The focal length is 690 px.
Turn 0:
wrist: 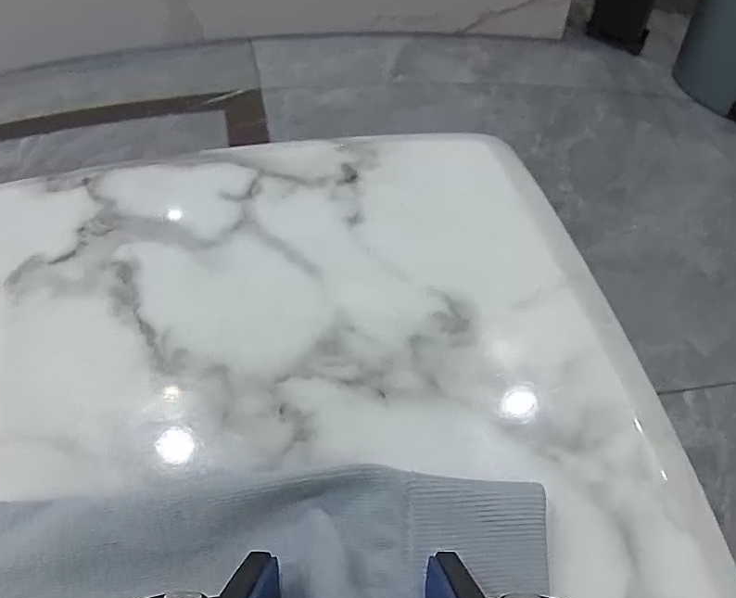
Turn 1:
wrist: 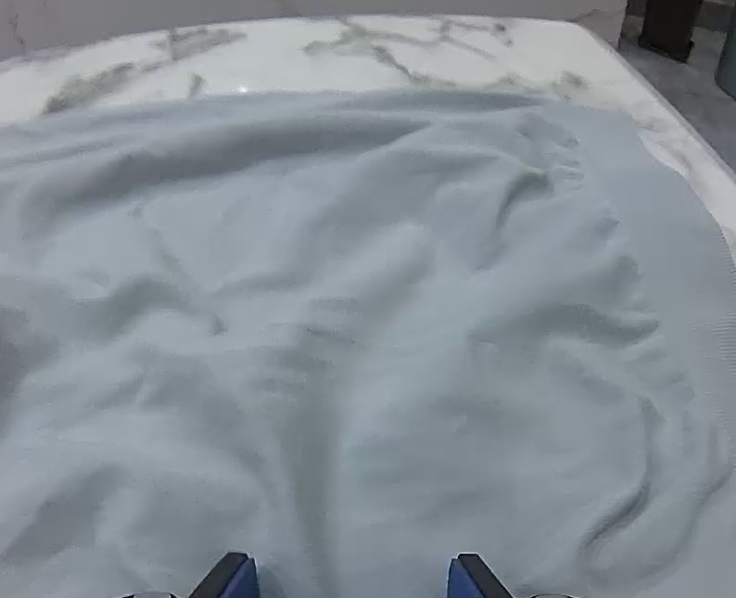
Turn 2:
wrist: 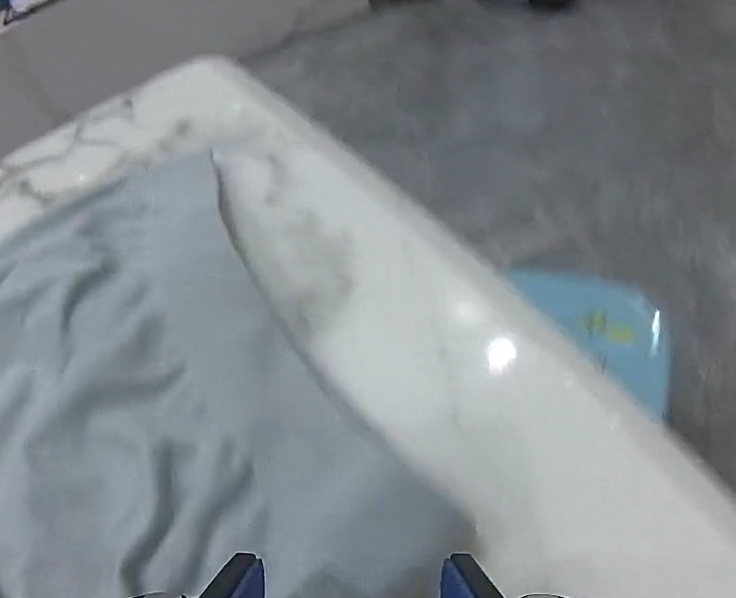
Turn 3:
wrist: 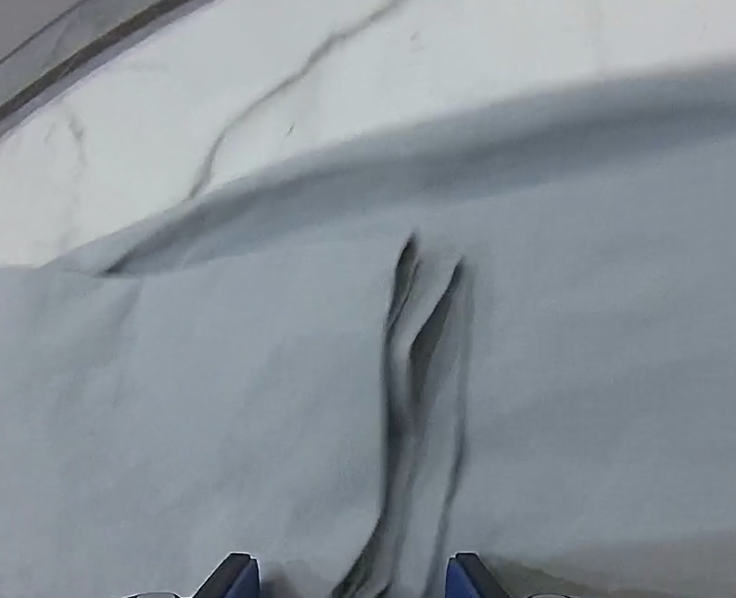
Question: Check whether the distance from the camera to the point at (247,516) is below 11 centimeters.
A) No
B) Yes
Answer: A)

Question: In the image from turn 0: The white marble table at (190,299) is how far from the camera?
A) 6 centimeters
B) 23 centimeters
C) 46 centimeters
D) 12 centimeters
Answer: B)

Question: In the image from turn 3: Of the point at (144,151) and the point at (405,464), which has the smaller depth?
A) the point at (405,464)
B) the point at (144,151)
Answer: A)

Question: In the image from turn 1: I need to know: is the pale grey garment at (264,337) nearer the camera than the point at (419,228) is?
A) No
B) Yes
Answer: B)

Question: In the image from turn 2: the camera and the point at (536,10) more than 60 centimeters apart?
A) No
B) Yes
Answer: B)

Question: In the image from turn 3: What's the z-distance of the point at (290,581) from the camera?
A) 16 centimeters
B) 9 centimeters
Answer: A)

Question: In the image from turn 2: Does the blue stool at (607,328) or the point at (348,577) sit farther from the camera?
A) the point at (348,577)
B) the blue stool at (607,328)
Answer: B)

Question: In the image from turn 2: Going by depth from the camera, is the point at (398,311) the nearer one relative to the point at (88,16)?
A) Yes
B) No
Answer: A)

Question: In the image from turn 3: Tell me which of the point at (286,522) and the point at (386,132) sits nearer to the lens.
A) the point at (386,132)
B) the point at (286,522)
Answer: B)

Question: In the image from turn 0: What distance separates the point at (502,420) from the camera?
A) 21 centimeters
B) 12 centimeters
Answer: A)

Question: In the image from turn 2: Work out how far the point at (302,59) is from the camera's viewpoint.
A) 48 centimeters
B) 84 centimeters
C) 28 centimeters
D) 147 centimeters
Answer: D)

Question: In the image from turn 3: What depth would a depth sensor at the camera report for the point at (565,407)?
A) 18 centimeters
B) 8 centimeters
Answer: A)

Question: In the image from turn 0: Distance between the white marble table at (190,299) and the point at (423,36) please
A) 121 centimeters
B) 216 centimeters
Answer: A)

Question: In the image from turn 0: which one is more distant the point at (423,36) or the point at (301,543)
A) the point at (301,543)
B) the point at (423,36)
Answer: B)

